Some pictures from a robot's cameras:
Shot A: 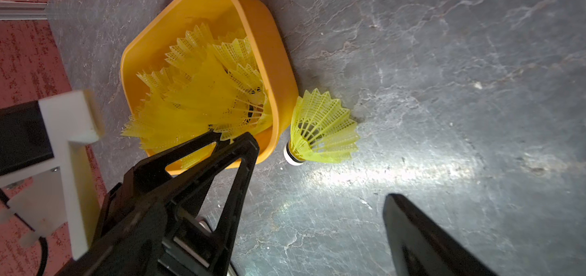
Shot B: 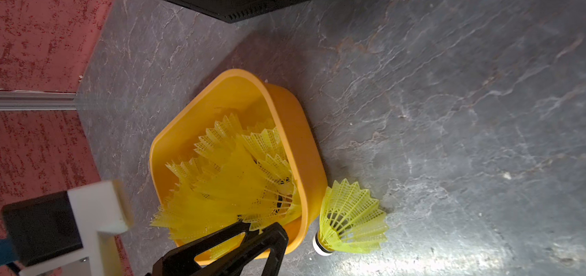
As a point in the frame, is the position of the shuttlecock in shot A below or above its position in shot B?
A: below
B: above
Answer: B: above
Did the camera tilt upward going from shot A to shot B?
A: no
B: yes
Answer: B: yes
